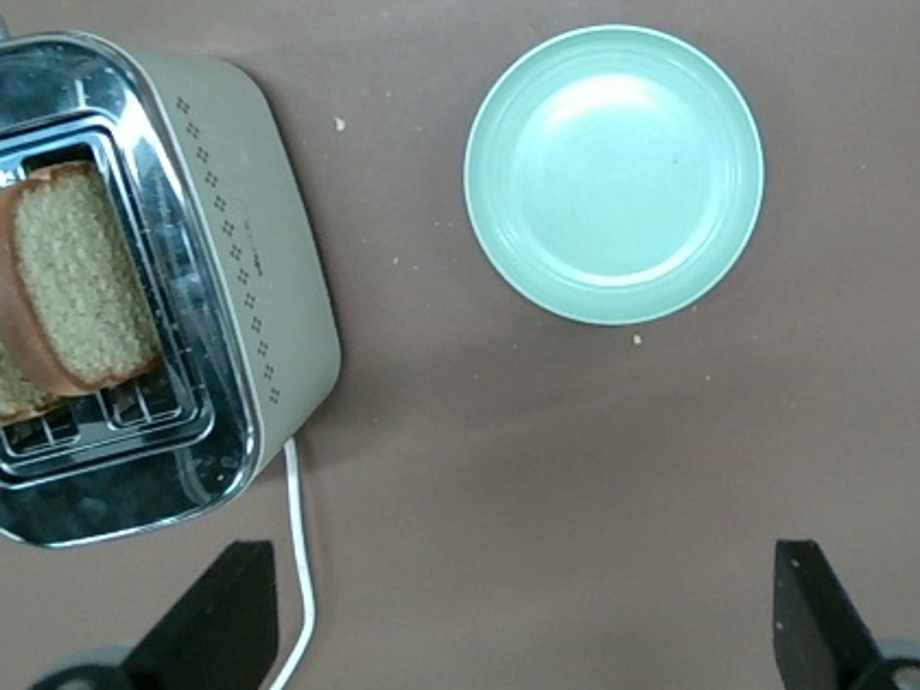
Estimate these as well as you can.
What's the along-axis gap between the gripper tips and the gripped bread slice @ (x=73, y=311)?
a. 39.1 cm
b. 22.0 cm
b. 22.0 cm
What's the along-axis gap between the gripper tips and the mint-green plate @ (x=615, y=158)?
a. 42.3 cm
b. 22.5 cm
a. 42.3 cm
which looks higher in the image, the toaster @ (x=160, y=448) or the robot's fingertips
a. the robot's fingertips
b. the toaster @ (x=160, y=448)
b. the toaster @ (x=160, y=448)
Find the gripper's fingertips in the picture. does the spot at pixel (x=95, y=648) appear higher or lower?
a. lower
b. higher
a. lower
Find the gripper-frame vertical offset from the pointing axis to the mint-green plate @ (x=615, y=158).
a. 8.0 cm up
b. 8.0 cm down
a. 8.0 cm up
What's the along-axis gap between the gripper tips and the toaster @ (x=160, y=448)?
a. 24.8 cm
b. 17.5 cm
a. 24.8 cm
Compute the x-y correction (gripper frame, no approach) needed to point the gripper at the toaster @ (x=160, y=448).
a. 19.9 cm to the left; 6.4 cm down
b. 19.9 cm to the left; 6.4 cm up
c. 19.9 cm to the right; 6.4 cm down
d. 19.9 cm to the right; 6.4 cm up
a. 19.9 cm to the left; 6.4 cm down
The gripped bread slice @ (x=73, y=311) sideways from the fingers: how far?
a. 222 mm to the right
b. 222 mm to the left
b. 222 mm to the left
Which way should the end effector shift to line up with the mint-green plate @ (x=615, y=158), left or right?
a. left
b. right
b. right
